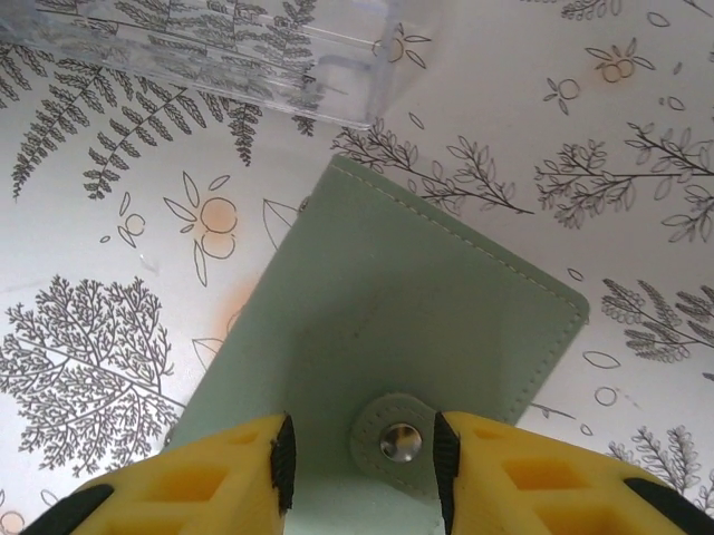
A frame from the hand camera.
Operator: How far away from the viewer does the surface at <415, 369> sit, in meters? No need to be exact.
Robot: 0.10 meters
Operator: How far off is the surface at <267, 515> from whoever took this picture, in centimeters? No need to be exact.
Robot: 7 centimeters
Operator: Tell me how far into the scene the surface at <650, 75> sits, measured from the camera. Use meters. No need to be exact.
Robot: 0.12 meters
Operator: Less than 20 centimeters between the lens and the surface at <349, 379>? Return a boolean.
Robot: true
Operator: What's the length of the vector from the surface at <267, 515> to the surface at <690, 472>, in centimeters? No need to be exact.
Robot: 13 centimeters
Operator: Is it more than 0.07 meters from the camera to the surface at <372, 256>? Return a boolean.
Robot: true
